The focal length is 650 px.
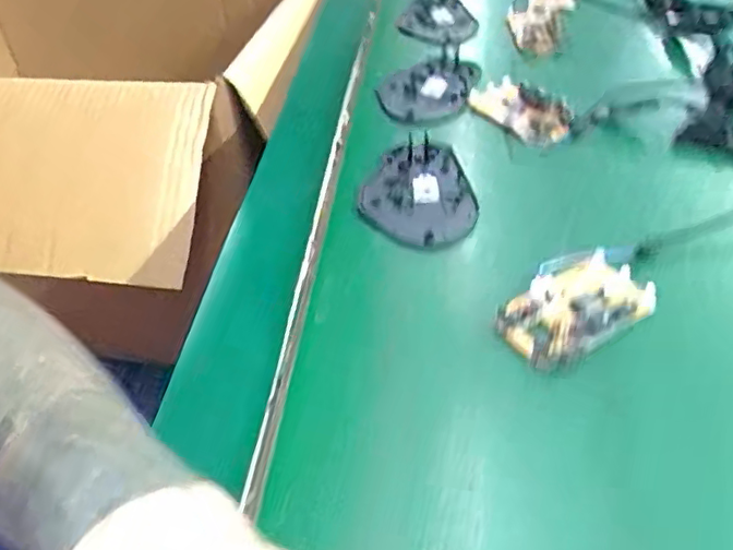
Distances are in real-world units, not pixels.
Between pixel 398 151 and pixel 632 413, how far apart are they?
9.39 inches

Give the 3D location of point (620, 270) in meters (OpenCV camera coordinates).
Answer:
(0.143, -0.003, 0.366)

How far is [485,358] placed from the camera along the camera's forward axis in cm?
44.2

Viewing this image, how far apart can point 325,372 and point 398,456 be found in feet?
0.273

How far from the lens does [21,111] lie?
57.7 centimetres

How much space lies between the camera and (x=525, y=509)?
460mm

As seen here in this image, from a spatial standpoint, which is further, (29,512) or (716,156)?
(716,156)

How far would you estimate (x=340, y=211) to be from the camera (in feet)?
1.406

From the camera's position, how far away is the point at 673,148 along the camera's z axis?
488 mm

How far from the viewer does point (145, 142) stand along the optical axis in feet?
1.818

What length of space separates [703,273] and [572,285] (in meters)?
0.098

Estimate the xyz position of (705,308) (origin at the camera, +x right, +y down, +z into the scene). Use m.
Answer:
(0.209, 0.021, 0.403)

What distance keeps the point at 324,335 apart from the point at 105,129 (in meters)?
0.274

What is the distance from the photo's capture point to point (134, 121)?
1.811 ft

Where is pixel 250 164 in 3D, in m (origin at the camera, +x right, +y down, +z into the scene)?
(-0.107, -0.102, 0.601)

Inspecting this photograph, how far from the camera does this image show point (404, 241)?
0.402 meters

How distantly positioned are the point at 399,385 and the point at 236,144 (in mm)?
273

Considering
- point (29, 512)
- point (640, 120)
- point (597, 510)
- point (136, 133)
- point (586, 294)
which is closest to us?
point (29, 512)

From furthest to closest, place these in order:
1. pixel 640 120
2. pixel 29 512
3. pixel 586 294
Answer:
pixel 640 120 > pixel 586 294 > pixel 29 512

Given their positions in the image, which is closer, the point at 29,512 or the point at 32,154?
the point at 29,512

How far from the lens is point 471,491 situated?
47.4 cm

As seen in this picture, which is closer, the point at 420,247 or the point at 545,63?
the point at 420,247

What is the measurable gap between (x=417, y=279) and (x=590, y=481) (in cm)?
18.5
